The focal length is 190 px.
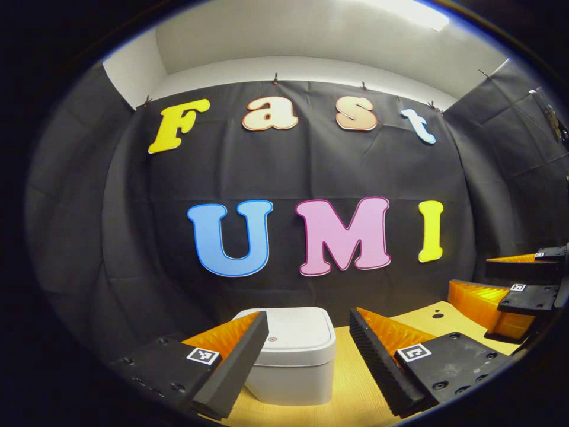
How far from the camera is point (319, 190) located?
2.244 feet

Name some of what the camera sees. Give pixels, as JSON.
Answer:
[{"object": "white desktop bin", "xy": [294, 359]}]

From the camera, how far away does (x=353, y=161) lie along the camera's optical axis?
68.3cm

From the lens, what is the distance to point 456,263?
630mm

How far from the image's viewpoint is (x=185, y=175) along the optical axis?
0.708 metres

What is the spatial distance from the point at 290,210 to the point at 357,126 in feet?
1.642

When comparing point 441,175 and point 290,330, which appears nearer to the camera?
point 290,330

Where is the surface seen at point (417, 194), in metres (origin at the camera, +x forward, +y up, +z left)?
(0.660, 0.098, -0.562)

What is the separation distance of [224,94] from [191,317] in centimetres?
120.8

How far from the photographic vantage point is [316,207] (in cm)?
67.6

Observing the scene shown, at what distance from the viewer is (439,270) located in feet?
2.090

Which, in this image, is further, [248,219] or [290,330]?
[248,219]

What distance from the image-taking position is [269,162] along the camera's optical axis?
0.697 meters

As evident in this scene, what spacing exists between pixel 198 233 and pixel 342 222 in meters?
0.556

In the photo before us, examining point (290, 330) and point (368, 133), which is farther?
point (368, 133)

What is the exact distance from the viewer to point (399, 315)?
0.646 m

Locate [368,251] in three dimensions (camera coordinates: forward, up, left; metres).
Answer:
(0.660, -0.167, -0.321)

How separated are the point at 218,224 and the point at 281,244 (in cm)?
25.4
